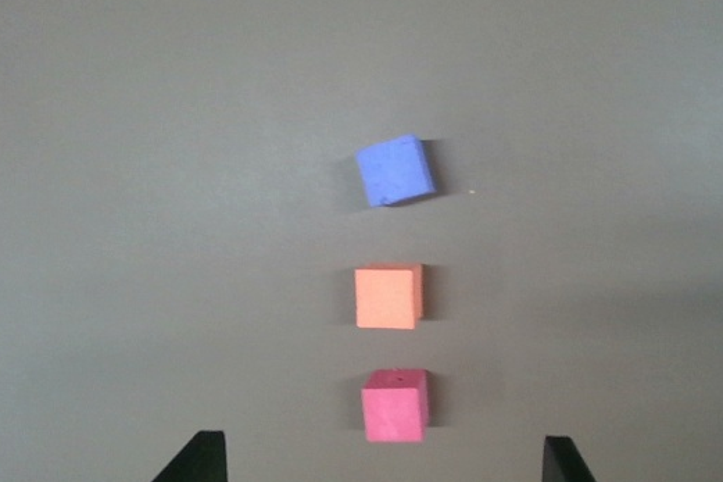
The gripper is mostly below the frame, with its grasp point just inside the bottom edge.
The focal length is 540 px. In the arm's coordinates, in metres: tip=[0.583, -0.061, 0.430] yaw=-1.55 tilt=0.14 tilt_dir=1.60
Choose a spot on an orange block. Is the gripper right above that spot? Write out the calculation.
Orange block: at (389, 288)
Spot straight below the gripper: (466, 283)
Error right in the picture ≈ -0.074 m
Error up in the picture ≈ 0.004 m
Picture right, in the arm's axes = (cos(yaw), sin(yaw)) = (cos(-1.55), sin(-1.55)) = (0.021, -1.000)
Picture up, in the arm's axes = (-sin(yaw), cos(yaw)) = (1.000, 0.021)
Move = error right * picture right + error up * picture up = -0.074 * (0.021, -1.000) + 0.004 * (1.000, 0.021) = (0.002, 0.074) m
New position = tip + move = (0.583, -0.061) + (0.002, 0.074) = (0.585, 0.013) m
Length of the move = sqrt(0.002^2 + 0.074^2) = 0.074 m
Lined up (within 0.02 m)? 0.074 >= 0.02, so no
